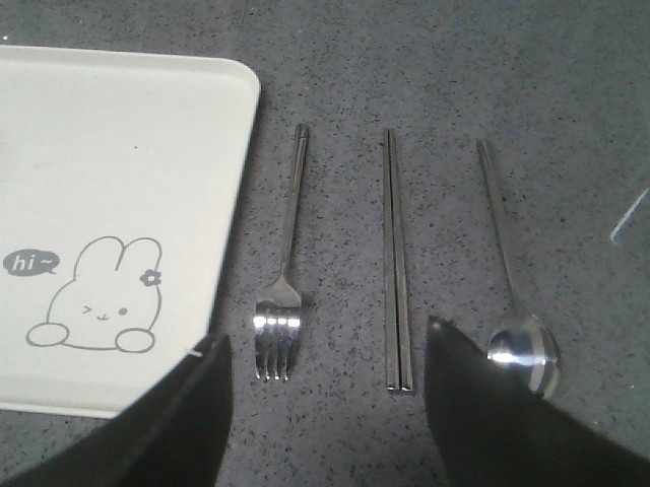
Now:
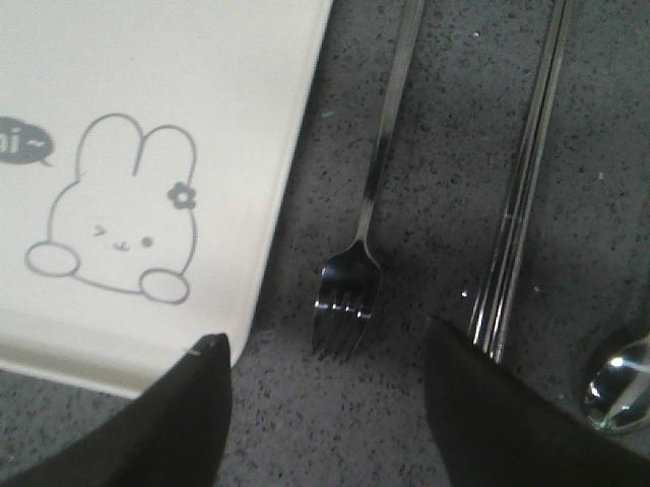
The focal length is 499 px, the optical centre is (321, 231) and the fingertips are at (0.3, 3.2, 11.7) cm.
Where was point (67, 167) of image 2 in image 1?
[67, 273]
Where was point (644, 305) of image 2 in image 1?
[512, 302]
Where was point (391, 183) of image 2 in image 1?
[302, 250]
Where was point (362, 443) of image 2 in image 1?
[311, 451]
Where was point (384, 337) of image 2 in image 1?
[316, 355]
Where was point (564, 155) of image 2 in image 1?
[416, 219]
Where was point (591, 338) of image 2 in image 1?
[480, 331]
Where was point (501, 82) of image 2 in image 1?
[363, 187]
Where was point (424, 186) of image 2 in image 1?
[326, 249]
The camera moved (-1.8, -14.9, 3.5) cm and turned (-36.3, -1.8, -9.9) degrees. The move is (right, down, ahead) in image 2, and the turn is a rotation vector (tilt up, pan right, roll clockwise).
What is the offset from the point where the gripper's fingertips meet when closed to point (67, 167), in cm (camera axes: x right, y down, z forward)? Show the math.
Match in image 1: (67, 273)
Lens distortion: small
With the camera's turn undone = (67, 273) rotated by (36.3, 1.8, 9.9) degrees = (65, -128)
Parallax in y = -128 - 167 = -295 px
Pixels from centre = -128 - 231 = -359 px
Depth = (focal length * move down - pixels from centre * move ahead) / parallax = (499 * (-14.9) - (-359) * 3.5) / (-295) = (-7435.1 - (-1256.5)) / (-295) = -6178.6 / (-295) = 20.9 cm
Right of the camera = (x - centre x) * depth / focal length = (67 - 321) * 20.9 / 499 = -10.6 cm
Down from the camera = (y - centre y) * depth / focal length = (167 - 231) * 20.9 / 499 = -2.7 cm
Offset = (right, down, depth) - fingertips = (-10.6, -2.7, 20.9) - (0.3, 3.2, 11.7) = (-10.9, -5.9, 9.2) cm
If I closed now, would that point be between the fingertips? no
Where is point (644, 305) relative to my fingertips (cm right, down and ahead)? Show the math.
Match in image 1: (512, 302)
Lens distortion: small
With the camera's turn undone = (512, 302) rotated by (36.3, 1.8, 9.9) degrees = (564, 4)
Parallax in y = 4 - 305 = -301 px
Pixels from centre = 4 - 231 = -227 px
Depth = (focal length * move down - pixels from centre * move ahead) / parallax = (499 * (-14.9) - (-227) * 3.5) / (-301) = (-7435.1 - (-794.5)) / (-301) = -6640.6 / (-301) = 22.1 cm
Right of the camera ~ 14.1 cm
Down from the camera ~ 3.2 cm
Offset = (right, down, depth) - fingertips = (14.1, 3.2, 22.1) - (0.3, 3.2, 11.7) = (13.8, 0.0, 10.4) cm
If I closed now, would that point be between the fingertips? no
